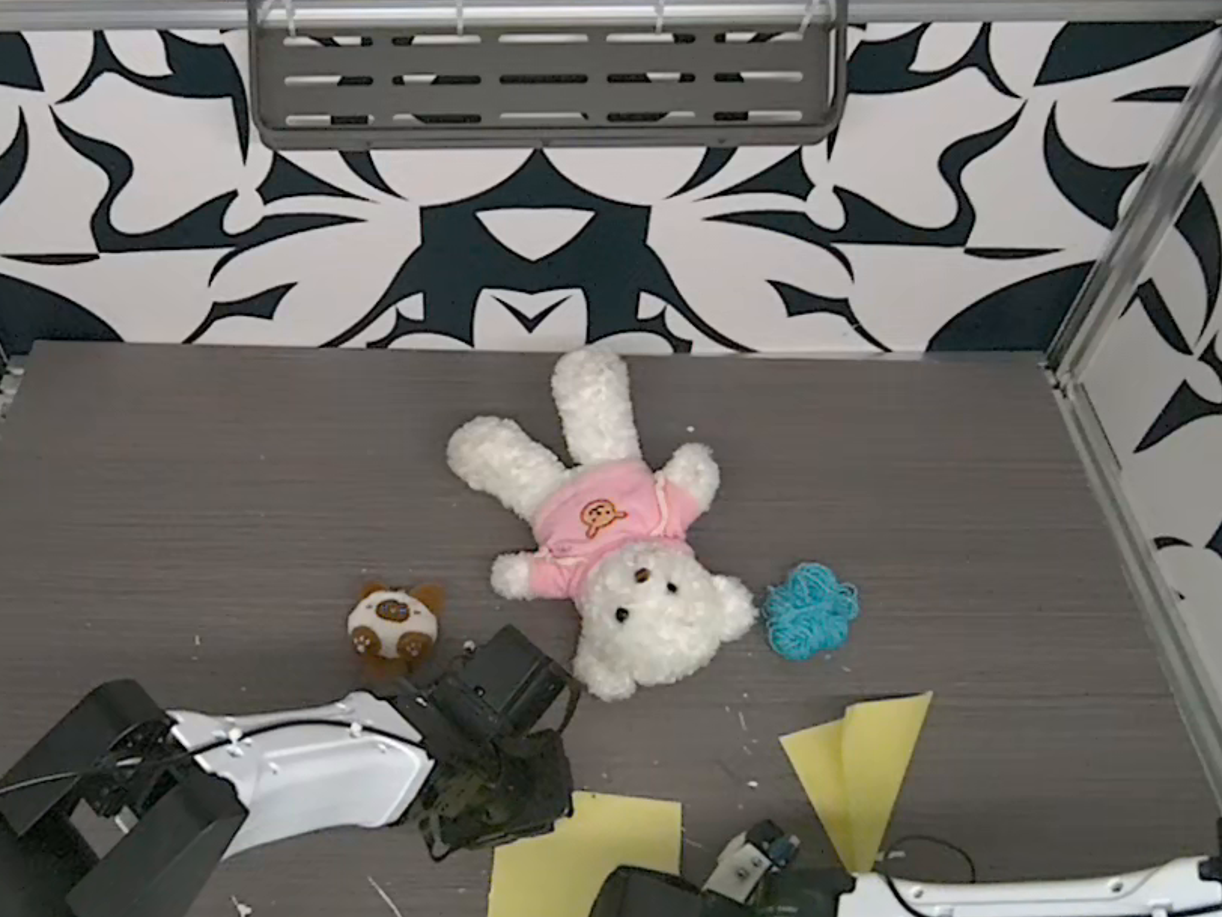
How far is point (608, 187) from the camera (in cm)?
111.1
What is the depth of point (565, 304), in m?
1.217
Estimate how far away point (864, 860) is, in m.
0.879
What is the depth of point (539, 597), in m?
1.014
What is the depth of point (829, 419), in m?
1.213
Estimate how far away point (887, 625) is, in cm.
102.0
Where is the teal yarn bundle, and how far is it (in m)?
(810, 616), 1.000 m
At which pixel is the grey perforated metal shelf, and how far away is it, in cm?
(447, 63), 94.7 cm
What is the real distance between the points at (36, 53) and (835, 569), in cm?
83.7
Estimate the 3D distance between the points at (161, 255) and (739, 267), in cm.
59.7
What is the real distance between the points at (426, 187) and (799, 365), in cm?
45.1
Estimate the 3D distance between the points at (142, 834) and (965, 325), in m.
1.049
